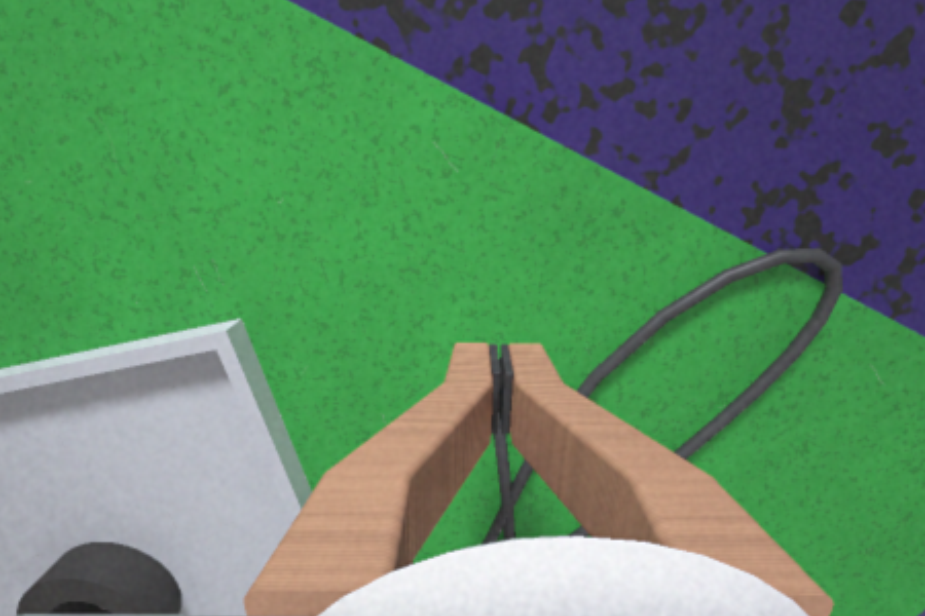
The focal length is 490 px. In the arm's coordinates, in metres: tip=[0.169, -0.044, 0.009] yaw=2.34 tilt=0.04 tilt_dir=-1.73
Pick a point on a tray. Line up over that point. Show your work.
Tray: at (107, 481)
Going straight down, the gripper lands at: (492, 319)
Gap right in the picture ≈ -0.153 m
Gap up in the picture ≈ -0.073 m
Picture right, in the arm's axes = (cos(yaw), sin(yaw)) = (cos(2.34), sin(2.34)) = (-0.696, 0.718)
Picture up, in the arm's axes = (-sin(yaw), cos(yaw)) = (-0.718, -0.696)
Move = gap right × picture right + gap up × picture up = -0.153 × (-0.696, 0.718) + (-0.073) × (-0.718, -0.696) = (0.159, -0.059) m
New position = tip + move = (0.169, -0.044) + (0.159, -0.059) = (0.328, -0.103) m
Distance to move = √(0.159² + (-0.059)²) = 0.170 m
Lined up before moving (within 0.02 m)? 0.170 ≥ 0.02, so no
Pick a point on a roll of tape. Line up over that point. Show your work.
Roll of tape: at (103, 584)
Going straight down, the gripper lands at: (492, 319)
Gap right in the picture ≈ -0.150 m
Gap up in the picture ≈ -0.108 m
Picture right, in the arm's axes = (cos(yaw), sin(yaw)) = (cos(2.34), sin(2.34)) = (-0.696, 0.718)
Picture up, in the arm's axes = (-sin(yaw), cos(yaw)) = (-0.718, -0.696)
Move = gap right × picture right + gap up × picture up = -0.150 × (-0.696, 0.718) + (-0.108) × (-0.718, -0.696) = (0.182, -0.033) m
New position = tip + move = (0.169, -0.044) + (0.182, -0.033) = (0.351, -0.077) m
Distance to move = √(0.182² + (-0.033)²) = 0.185 m
Lined up before moving (within 0.02 m)? 0.185 ≥ 0.02, so no
